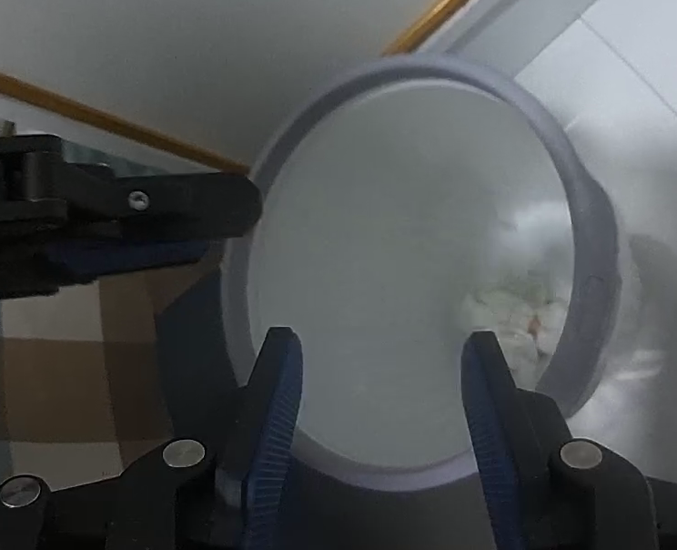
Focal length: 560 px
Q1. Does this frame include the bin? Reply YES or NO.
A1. YES

